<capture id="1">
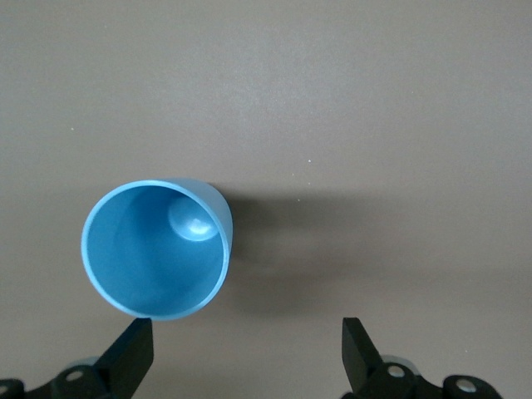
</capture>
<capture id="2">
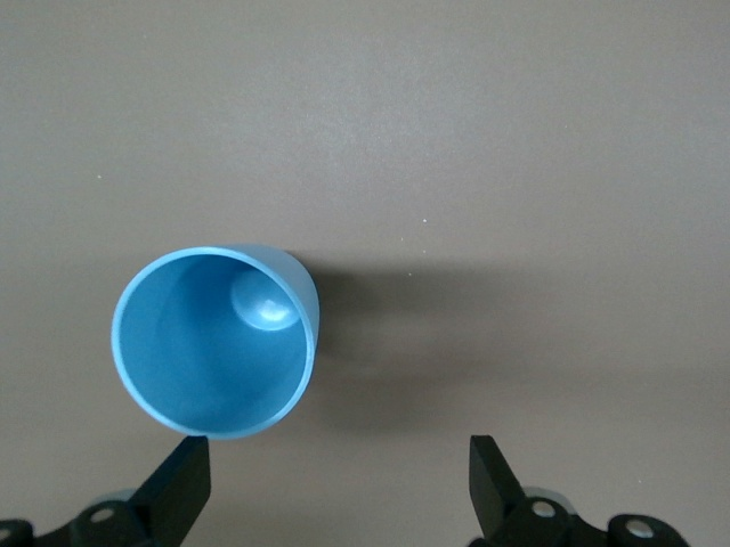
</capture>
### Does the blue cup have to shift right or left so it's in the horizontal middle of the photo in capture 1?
Right.

